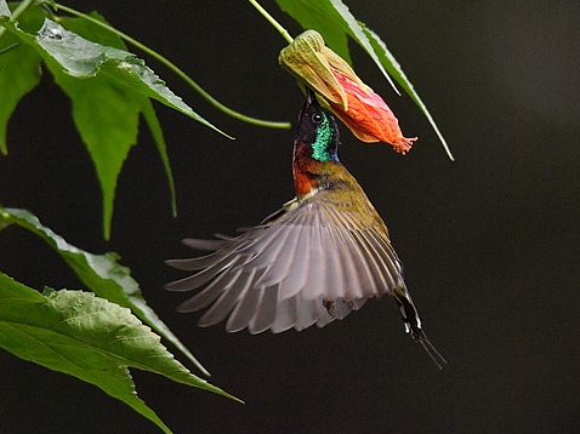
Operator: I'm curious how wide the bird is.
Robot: around 0.065 meters
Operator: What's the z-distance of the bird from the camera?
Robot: around 0.579 meters
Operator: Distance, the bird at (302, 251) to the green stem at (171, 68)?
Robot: around 0.084 meters
